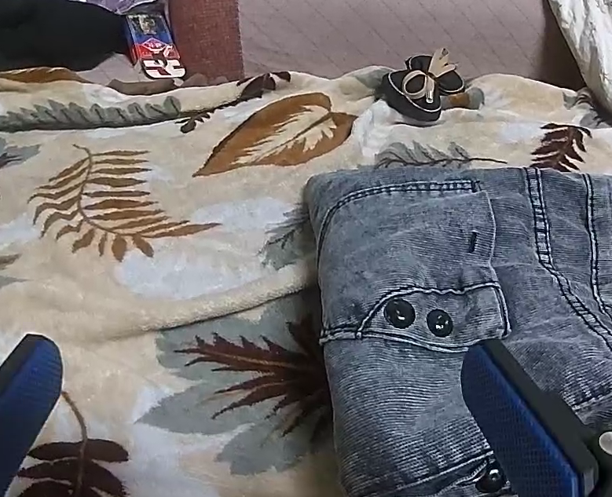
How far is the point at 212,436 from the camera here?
21.8 centimetres

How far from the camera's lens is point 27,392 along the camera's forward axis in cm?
8.8

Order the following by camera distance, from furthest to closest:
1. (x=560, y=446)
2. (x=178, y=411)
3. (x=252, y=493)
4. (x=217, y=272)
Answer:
1. (x=217, y=272)
2. (x=178, y=411)
3. (x=252, y=493)
4. (x=560, y=446)

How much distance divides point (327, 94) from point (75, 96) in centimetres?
26.7

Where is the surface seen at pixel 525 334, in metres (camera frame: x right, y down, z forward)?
(0.101, 0.041, 0.204)

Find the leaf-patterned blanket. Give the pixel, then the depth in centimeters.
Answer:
[108,272], 30.7 centimeters

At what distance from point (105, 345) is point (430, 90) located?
1.205ft

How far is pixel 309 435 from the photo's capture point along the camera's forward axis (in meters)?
0.229

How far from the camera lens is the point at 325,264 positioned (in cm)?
25.8

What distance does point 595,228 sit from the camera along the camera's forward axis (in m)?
0.266

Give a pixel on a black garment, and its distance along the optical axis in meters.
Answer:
(7,29), 0.489 meters

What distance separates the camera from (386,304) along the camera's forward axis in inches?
8.44

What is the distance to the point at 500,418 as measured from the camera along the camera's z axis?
0.093 meters

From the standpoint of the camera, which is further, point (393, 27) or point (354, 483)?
point (393, 27)

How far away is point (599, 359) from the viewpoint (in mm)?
170

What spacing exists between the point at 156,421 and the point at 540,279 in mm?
207

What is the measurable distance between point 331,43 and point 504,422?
549 mm

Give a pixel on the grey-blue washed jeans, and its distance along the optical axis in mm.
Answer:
(510, 264), 248 mm

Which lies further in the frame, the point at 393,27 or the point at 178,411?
the point at 393,27

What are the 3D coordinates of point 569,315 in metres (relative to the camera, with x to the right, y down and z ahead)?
(0.127, 0.035, 0.207)
